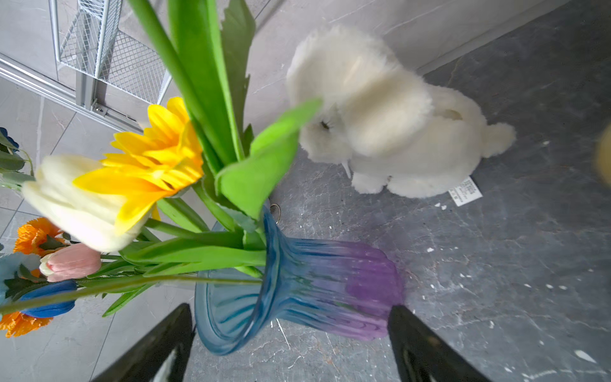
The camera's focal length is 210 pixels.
If a cloth is pulled across the picture starting from the left edge, which gets covered first: the yellow sunflower or the fluffy white toy rabbit?
the yellow sunflower
If the image is split into two equal columns numbered 0 and 1 from the right, which holds the yellow sunflower, column 1 or column 0?
column 1
Adding atmospheric haze in post, where far objects fade toward gray, which of the yellow sunflower or the fluffy white toy rabbit would keep more of its original color?
the yellow sunflower
Holding the gripper still, which way must the fluffy white toy rabbit be shifted, left or right as the camera sees it, to end up at the gripper?
left
If the fluffy white toy rabbit is ranked as less distant from the camera than the yellow sunflower, is that ranking wrong or correct?
wrong
